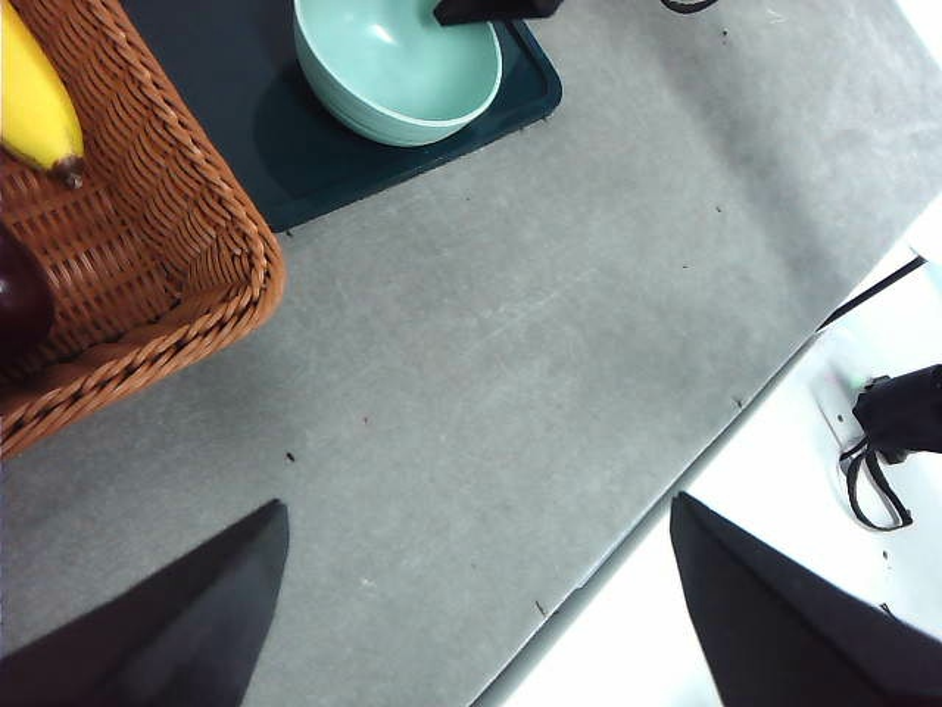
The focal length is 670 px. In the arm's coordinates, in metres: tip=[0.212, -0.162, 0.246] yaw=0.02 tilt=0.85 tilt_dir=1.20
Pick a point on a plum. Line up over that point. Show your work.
Plum: pixel (18, 302)
Spot straight below the gripper: (293, 597)
Offset right in the image ~ -0.122 m
Offset up in the image ~ 0.097 m
Image right, in the arm's axes = (cos(yaw), sin(yaw)) = (cos(0.02), sin(0.02)) = (1.000, 0.020)
Image up, in the arm's axes = (-sin(yaw), cos(yaw)) = (-0.020, 1.000)
Move = offset right * image right + offset up * image up = -0.122 * (1.000, 0.020) + 0.097 * (-0.020, 1.000) = (-0.124, 0.095) m
New position = tip + move = (0.212, -0.162) + (-0.124, 0.095) = (0.088, -0.067) m
Length of the move = sqrt((-0.124)**2 + 0.095**2) = 0.156 m
Lined up before moving (within 0.02 m)? 0.156 >= 0.02, so no
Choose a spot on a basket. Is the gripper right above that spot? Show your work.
Basket: pixel (164, 251)
Spot straight below the gripper: (293, 597)
Offset right in the image ~ -0.081 m
Offset up in the image ~ 0.152 m
Image right, in the arm's axes = (cos(yaw), sin(yaw)) = (cos(0.02), sin(0.02)) = (1.000, 0.020)
Image up, in the arm's axes = (-sin(yaw), cos(yaw)) = (-0.020, 1.000)
Move = offset right * image right + offset up * image up = -0.081 * (1.000, 0.020) + 0.152 * (-0.020, 1.000) = (-0.084, 0.150) m
New position = tip + move = (0.212, -0.162) + (-0.084, 0.150) = (0.128, -0.012) m
Length of the move = sqrt((-0.084)**2 + 0.150**2) = 0.172 m
Lined up (within 0.02 m)? 0.172 >= 0.02, so no
